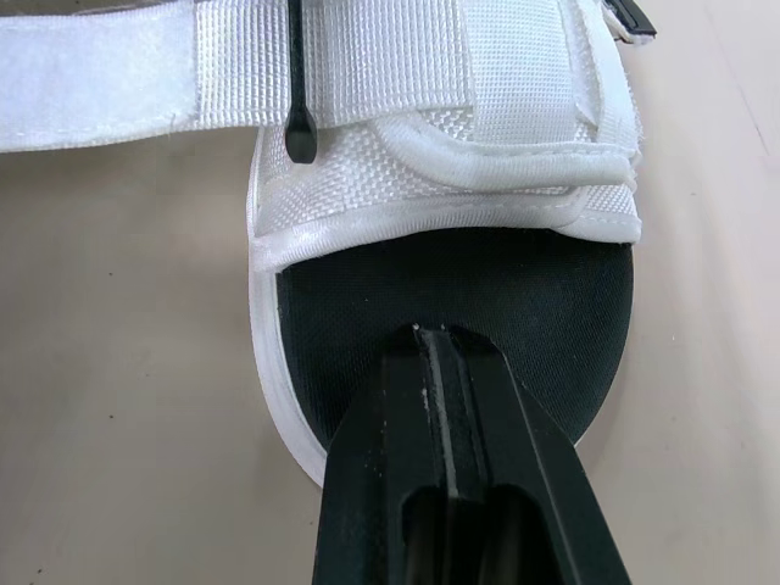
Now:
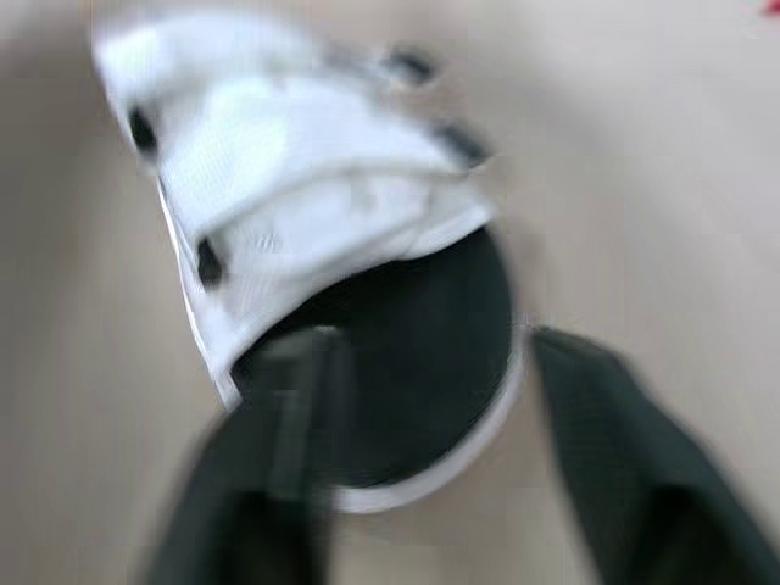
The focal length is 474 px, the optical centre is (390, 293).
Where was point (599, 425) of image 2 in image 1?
on the gripper
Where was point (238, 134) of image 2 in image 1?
out of view
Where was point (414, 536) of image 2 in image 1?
out of view
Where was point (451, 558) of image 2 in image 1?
out of view
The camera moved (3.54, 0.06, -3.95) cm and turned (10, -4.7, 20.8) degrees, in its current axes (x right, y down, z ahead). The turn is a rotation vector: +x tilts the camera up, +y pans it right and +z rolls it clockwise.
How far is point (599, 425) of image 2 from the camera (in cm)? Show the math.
In image 1: it moves with the camera, so can't triangulate
Depth by eye: about 7.1 cm
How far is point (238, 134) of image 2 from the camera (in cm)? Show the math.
In image 1: out of view, so can't triangulate
Depth by eye: about 11.4 cm
